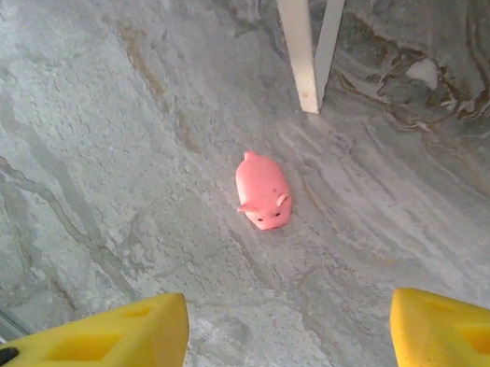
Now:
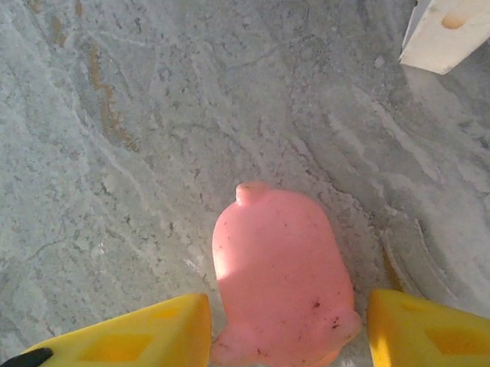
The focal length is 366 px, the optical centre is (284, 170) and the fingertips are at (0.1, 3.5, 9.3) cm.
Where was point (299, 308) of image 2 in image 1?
[268, 192]
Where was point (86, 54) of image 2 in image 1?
[178, 116]
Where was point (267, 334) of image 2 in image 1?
[256, 202]
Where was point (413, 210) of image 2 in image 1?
[315, 166]
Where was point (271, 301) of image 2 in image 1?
[258, 190]
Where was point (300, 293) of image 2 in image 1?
[269, 186]
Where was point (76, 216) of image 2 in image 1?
[172, 184]
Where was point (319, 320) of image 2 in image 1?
[276, 196]
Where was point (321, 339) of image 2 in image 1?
[277, 203]
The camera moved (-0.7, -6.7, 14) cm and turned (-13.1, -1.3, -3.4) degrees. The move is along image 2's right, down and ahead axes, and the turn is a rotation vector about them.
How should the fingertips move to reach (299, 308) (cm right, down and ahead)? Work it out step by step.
Same point in image 1: (268, 192)
Lens distortion: small
With the camera's turn undone = (268, 192) rotated by (13.1, 1.3, 3.4) degrees = (277, 107)
Parallax in y = 107 − 308 = -201 px
Pixels from centre = 107 − 170 = -63 px
Depth = (focal length × move down − pixels from centre × move ahead) ÷ parallax = (366 × (-6.7) − (-63) × 14) ÷ (-201) = (-2452.2 − (-882)) ÷ (-201) = -1570.2 ÷ (-201) = 7.8 cm
Right of the camera = (x − centre x) × depth ÷ focal length = (299 − 284) × 7.8 ÷ 366 = 0.3 cm
Down from the camera = (y − centre y) × depth ÷ focal length = (308 − 170) × 7.8 ÷ 366 = 2.9 cm
Offset = (right, down, depth) − fingertips = (0.3, 2.9, 7.8) − (0.1, 3.5, 9.3) = (0.2, -0.6, -1.5) cm
Would closing now pinch that exact spot? maybe
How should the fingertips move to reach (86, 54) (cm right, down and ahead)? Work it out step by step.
Same point in image 1: (178, 116)
Lens distortion: small
With the camera's turn undone = (178, 116) rotated by (13.1, 1.3, 3.4) degrees = (187, 20)
Parallax in x = 187 − 86 = 101 px
Pixels from centre = 187 − 284 = -97 px
Depth = (focal length × move right − pixels from centre × move ahead) ÷ parallax = (366 × (-0.7) − (-97) × 14) ÷ 101 = (-256.2 − (-1358)) ÷ 101 = 1101.8 ÷ 101 = 10.9 cm
Right of the camera = (x − centre x) × depth ÷ focal length = (86 − 284) × 10.9 ÷ 366 = -5.9 cm
Down from the camera = (y − centre y) × depth ÷ focal length = (54 − 170) × 10.9 ÷ 366 = -3.5 cm
Offset = (right, down, depth) − fingertips = (-5.9, -3.5, 10.9) − (0.1, 3.5, 9.3) = (-6.0, -7.0, 1.6) cm
Would closing now pinch that exact spot? no
